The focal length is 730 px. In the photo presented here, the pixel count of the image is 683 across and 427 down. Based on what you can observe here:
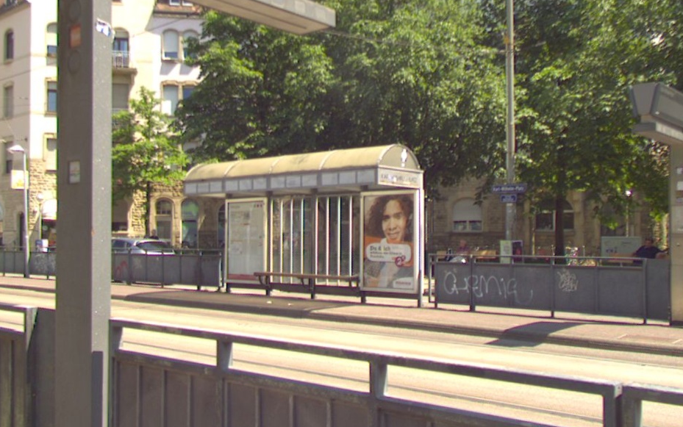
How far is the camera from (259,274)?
52.4ft

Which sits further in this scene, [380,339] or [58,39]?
[380,339]

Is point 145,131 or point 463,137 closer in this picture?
point 463,137

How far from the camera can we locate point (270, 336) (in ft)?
35.4

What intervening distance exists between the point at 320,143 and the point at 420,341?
1682 centimetres

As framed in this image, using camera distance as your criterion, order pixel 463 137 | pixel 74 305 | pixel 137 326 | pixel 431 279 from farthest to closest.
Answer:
pixel 463 137, pixel 74 305, pixel 431 279, pixel 137 326

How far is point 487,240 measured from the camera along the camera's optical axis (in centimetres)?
4327

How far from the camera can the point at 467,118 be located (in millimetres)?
23942

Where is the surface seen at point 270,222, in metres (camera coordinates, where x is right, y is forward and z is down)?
(-1.55, 15.95, 0.19)

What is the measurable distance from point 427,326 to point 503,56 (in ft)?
59.0

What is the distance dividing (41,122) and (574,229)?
109ft

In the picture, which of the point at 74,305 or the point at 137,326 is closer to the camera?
the point at 137,326

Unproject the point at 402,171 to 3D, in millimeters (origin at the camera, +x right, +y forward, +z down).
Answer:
(1066, 13070, -725)

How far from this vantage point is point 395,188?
1394 cm

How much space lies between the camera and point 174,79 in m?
45.4

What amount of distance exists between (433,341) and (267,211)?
260 inches

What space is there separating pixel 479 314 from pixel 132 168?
33078mm

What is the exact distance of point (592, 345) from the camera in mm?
9645

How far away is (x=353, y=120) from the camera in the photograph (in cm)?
2594

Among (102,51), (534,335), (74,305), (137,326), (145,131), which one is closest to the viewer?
(102,51)

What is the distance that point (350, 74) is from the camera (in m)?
26.4

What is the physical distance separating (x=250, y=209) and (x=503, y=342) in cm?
764

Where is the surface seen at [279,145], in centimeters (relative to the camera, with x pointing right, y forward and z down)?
(-233, 2690, -241)
